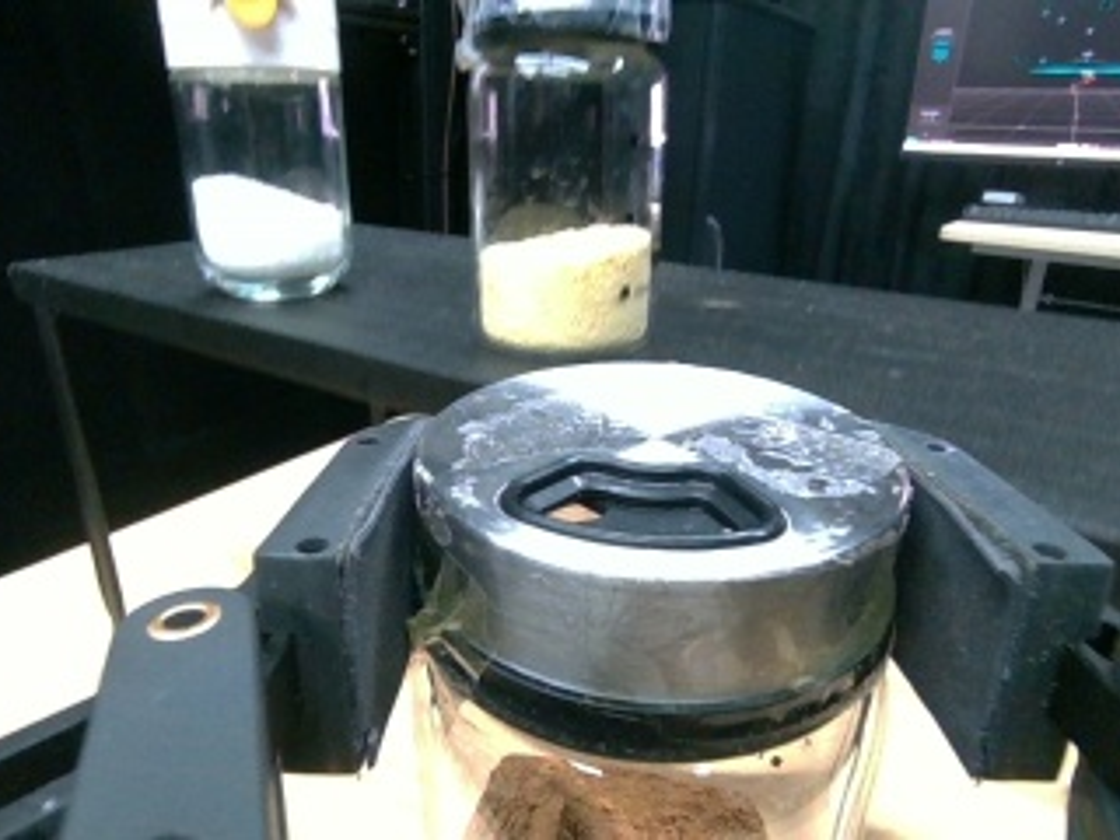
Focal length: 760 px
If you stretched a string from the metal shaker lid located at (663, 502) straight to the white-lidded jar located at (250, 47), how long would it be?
around 9.8 inches
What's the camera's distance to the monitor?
around 56.7 inches
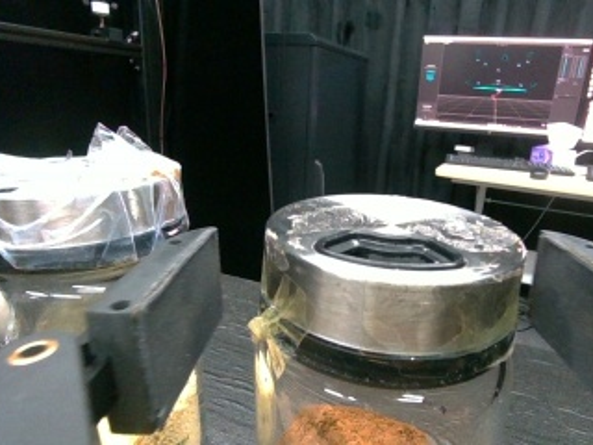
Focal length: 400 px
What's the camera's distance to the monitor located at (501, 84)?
around 59.4 inches
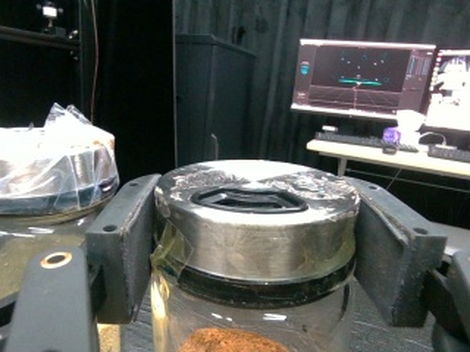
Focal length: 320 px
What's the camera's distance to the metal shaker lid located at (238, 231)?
around 2.4 inches
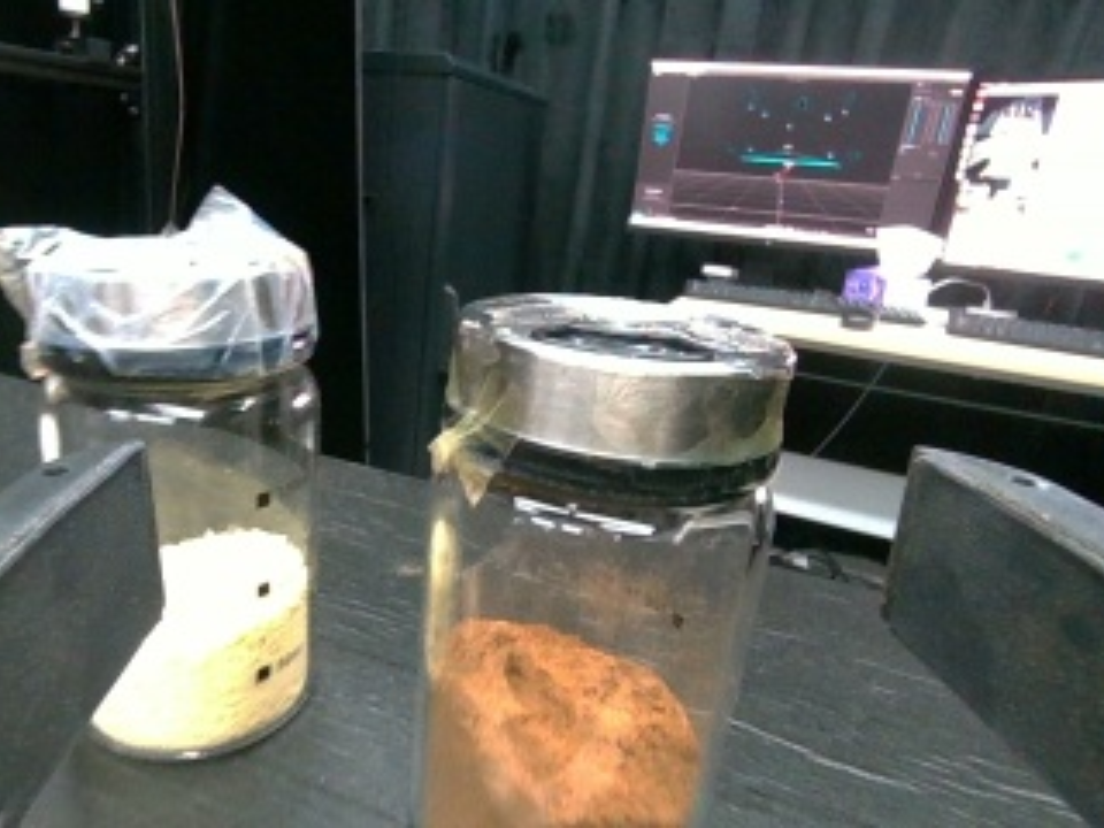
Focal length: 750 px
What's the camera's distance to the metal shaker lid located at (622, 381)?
around 3.9 inches
